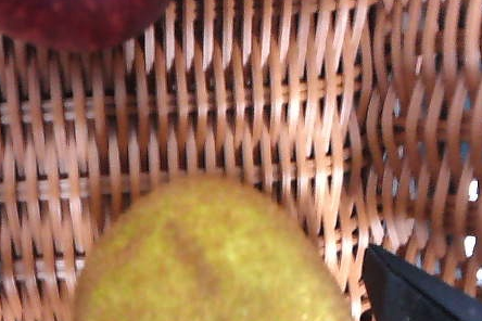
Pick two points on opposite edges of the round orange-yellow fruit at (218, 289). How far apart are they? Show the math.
Actual size ≈ 5.4 cm
Edges: (77, 289), (339, 289)
Size in the image = 339 - 77 = 262 px
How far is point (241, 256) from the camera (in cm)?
9.3
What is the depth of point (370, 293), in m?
0.118
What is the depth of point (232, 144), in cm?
13.7
